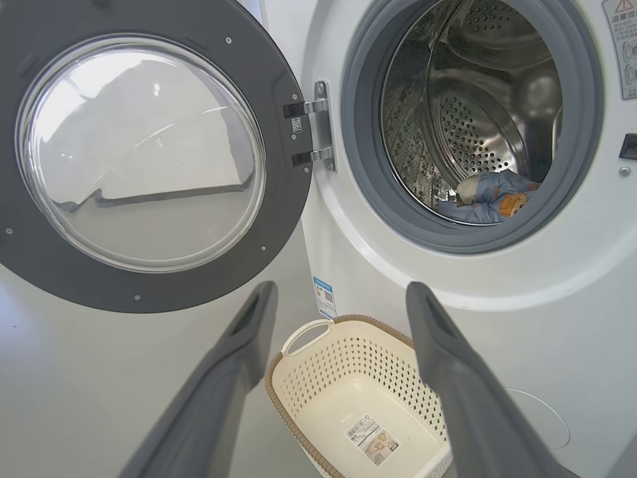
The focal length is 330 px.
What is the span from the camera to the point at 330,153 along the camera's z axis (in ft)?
1.709

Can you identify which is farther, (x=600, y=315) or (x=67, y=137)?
(x=67, y=137)

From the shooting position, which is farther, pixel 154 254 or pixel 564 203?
pixel 154 254

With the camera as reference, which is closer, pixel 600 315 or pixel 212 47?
pixel 600 315

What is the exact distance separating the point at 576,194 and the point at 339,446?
46.8 cm

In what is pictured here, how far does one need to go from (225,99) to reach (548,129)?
1.792 ft

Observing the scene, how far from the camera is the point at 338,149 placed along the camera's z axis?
50.9 cm

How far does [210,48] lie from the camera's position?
0.390 metres

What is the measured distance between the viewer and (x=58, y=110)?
34.7cm

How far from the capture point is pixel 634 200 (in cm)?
25.3

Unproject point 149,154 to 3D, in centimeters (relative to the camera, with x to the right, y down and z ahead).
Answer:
(-20.4, -10.3, 39.8)

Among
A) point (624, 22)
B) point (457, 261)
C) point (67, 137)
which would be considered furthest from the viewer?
point (457, 261)

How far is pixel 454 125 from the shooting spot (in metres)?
0.611

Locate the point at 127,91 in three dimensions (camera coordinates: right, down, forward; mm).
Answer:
(-215, -166, 367)

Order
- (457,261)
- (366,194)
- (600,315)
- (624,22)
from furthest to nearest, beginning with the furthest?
(366,194), (457,261), (600,315), (624,22)

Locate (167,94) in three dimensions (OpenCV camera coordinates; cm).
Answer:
(-17.7, -17.0, 38.4)

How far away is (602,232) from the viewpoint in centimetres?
28.1

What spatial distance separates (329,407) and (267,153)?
1.433 ft

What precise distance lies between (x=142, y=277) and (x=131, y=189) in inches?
5.04

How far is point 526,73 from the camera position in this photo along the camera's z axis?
53.4cm

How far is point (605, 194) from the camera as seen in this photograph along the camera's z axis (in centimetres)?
27.0

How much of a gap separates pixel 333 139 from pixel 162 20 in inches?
10.36

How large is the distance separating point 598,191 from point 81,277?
58.2 centimetres
